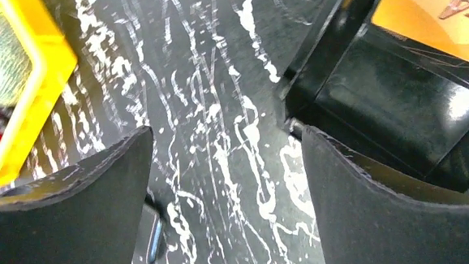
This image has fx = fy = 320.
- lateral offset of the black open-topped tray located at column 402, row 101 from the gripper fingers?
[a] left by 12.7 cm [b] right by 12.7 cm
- [b] right by 12.7 cm
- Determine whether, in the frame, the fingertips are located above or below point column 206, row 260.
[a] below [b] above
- [b] above
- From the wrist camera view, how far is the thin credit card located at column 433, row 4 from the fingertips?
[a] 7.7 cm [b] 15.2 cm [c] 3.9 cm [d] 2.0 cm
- [b] 15.2 cm
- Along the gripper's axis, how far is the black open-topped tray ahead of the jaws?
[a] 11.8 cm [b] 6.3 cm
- [b] 6.3 cm
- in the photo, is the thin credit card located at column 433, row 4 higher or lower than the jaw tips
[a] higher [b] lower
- [a] higher
